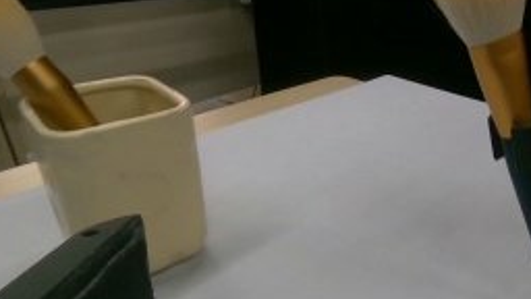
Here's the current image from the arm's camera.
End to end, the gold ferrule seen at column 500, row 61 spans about 1.5 inches.
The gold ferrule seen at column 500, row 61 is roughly 0.8 inches across.
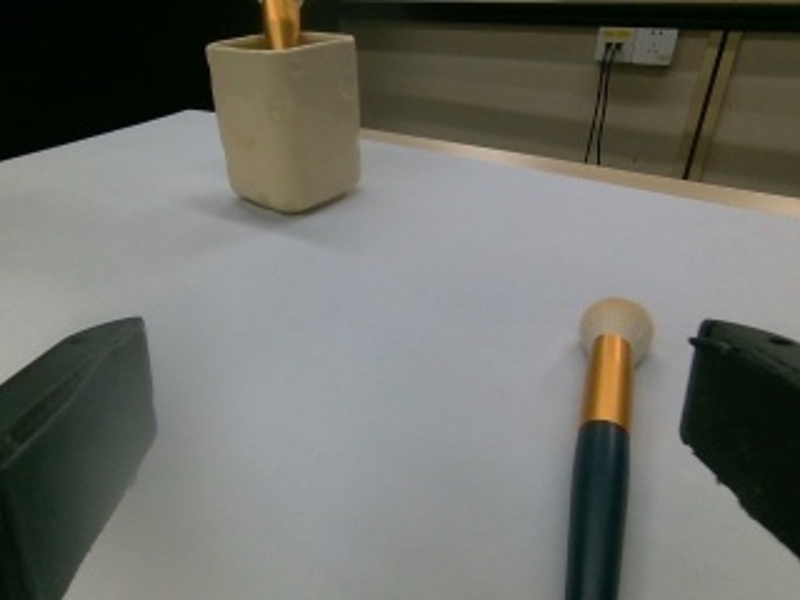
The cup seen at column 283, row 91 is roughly 3.7 inches across.
